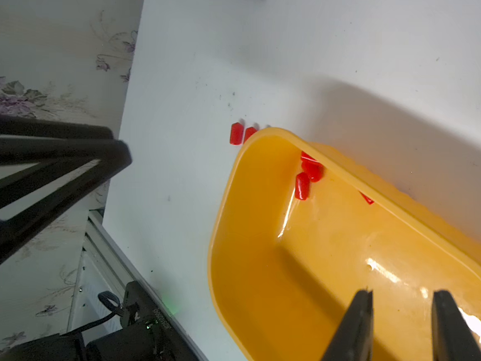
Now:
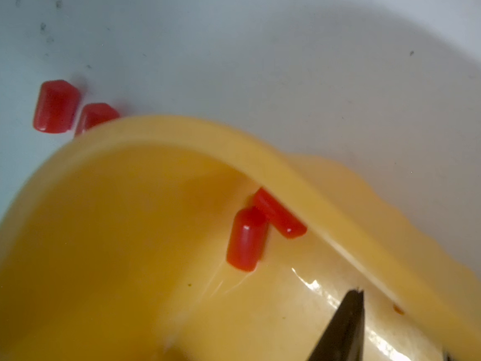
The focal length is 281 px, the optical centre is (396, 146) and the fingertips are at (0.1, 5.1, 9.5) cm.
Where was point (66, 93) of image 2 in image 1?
[239, 127]
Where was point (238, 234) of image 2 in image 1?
[298, 184]
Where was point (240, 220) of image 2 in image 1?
[298, 178]
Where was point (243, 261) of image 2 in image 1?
[301, 195]
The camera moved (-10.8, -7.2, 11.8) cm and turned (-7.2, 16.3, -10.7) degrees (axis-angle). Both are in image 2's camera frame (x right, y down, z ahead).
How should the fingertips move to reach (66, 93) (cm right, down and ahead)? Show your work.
Same point in image 1: (239, 127)
Lens distortion: small
Corrected for the turn = (239, 127) rotated by (7.2, -16.3, 10.7) degrees = (116, 36)
Parallax in y = 36 - 93 = -57 px
Pixels from centre = 36 - 146 = -110 px
Depth = (focal length × move down - pixels from centre × move ahead) / parallax = (281 × (-7.2) - (-110) × 11.8) / (-57) = (-2023.2 - (-1298)) / (-57) = -725.2 / (-57) = 12.7 cm
Right of the camera ≈ -15.0 cm
Down from the camera ≈ -2.2 cm
From the fingertips = (right, down, depth) - fingertips = (-15.0, -2.2, 12.7) - (0.1, 5.1, 9.5) = (-15.1, -7.3, 3.2) cm
Between the fingers? no
